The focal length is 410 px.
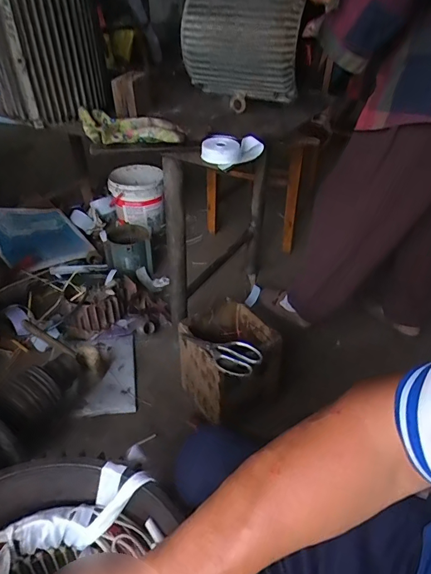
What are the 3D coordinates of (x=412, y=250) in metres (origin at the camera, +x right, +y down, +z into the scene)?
(0.613, -0.113, 1.281)

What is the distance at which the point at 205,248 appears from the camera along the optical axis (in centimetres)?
191.6

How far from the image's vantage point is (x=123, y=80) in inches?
39.35

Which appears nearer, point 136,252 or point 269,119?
point 269,119

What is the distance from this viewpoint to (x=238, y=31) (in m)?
0.996

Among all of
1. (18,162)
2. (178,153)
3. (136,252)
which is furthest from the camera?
(18,162)

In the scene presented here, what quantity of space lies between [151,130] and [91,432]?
0.736 metres

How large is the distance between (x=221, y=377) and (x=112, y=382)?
43.3 cm

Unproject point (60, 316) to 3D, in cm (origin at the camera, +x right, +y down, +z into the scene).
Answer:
(-53.2, 10.3, 142.1)

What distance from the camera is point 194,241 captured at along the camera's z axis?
75.64 inches

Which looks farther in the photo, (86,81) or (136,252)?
(136,252)

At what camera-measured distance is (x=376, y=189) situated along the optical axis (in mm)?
1115

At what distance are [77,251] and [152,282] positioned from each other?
14.21 inches

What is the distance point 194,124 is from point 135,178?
94.6cm

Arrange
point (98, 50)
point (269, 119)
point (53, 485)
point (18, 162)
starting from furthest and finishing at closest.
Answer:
point (18, 162), point (269, 119), point (98, 50), point (53, 485)

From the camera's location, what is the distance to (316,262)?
1643 mm

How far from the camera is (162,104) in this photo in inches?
45.59

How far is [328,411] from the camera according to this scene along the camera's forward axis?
336 millimetres

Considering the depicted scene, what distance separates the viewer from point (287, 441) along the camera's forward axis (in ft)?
1.120

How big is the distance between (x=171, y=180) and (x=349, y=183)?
0.540m

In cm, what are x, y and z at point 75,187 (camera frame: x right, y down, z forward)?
(-68.1, -48.6, 200.5)

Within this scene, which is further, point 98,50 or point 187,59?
point 187,59

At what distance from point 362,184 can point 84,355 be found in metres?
0.891
